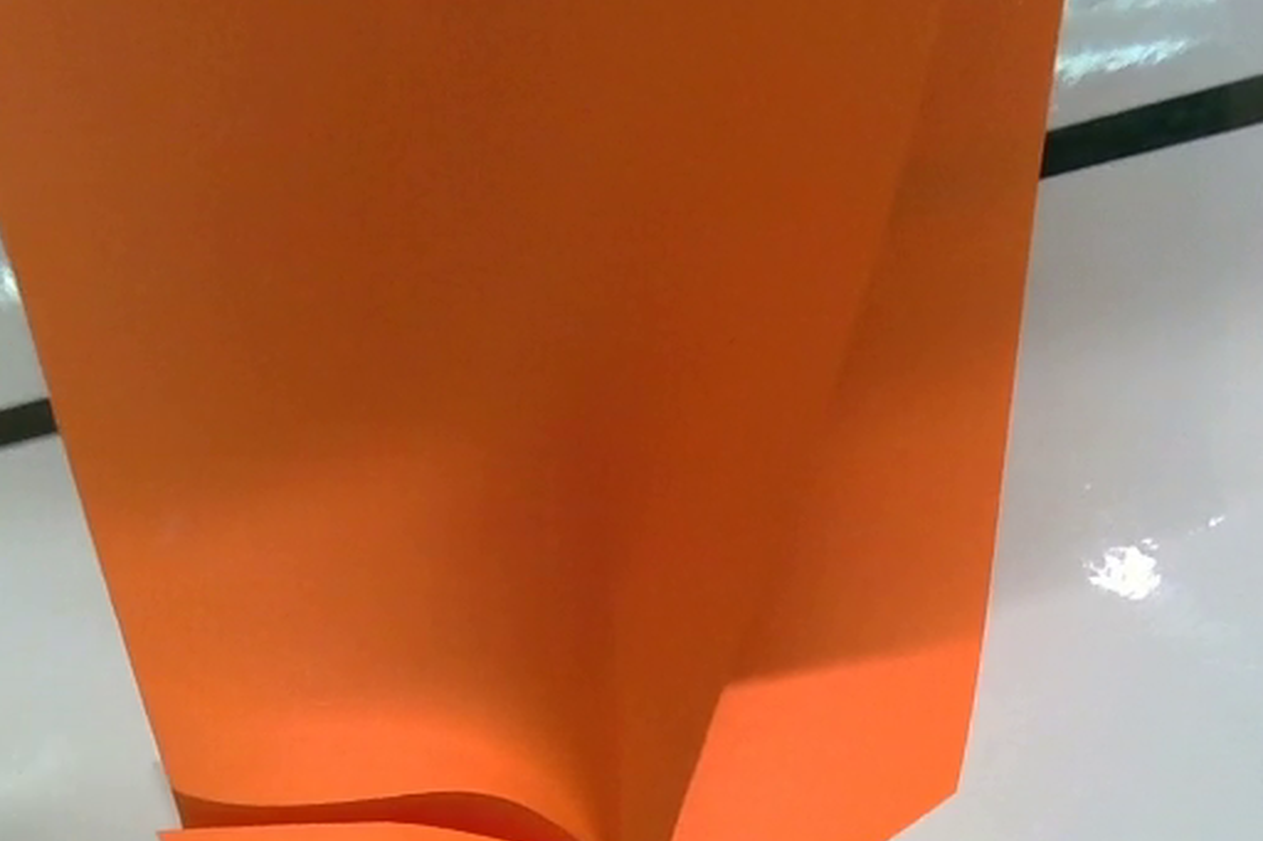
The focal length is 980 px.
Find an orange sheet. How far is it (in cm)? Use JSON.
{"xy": [464, 284], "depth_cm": 8.8}
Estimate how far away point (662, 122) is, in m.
0.081
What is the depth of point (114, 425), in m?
0.096
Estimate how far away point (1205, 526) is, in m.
0.100
